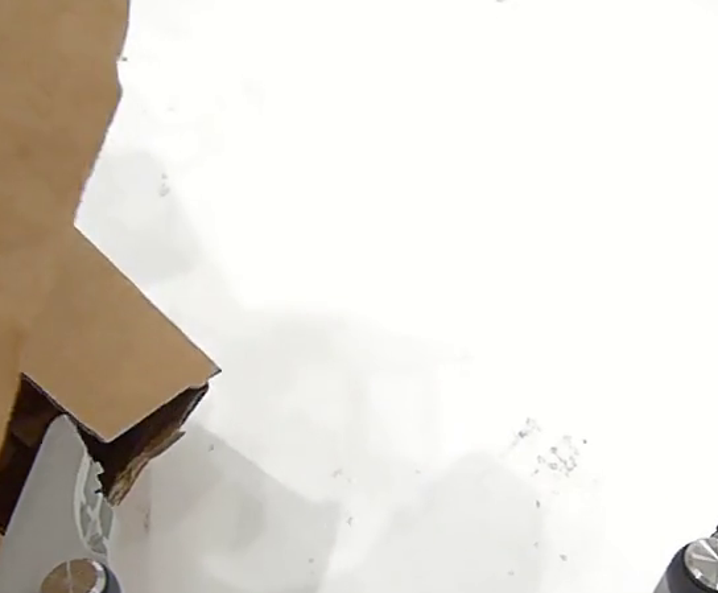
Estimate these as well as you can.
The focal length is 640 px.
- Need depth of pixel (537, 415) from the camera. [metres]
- 0.225 m
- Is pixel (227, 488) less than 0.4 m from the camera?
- yes
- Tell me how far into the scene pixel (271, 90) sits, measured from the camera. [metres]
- 0.324 m
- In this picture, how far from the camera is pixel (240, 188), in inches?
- 11.3 in
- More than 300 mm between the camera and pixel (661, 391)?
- no
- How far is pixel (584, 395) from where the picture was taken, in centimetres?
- 23.0 cm
